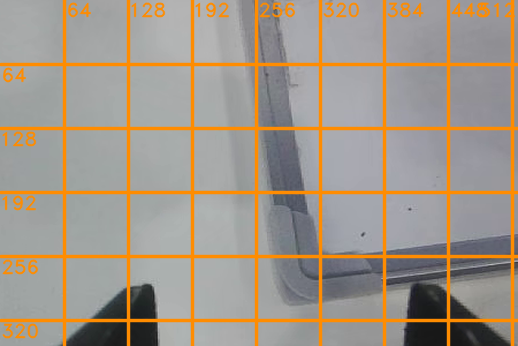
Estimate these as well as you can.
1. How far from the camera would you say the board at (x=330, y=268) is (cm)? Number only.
27.2
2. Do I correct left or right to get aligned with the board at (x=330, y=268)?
right
